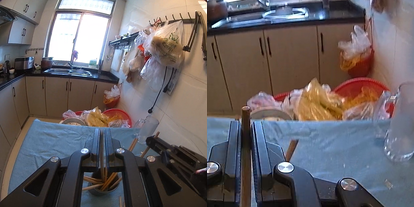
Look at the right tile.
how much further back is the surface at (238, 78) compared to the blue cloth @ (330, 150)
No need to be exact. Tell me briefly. About 104 centimetres.
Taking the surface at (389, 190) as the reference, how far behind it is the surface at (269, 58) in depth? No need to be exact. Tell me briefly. Roughly 104 centimetres.
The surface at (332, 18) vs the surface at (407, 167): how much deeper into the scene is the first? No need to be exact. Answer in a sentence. The gap is 86 centimetres.
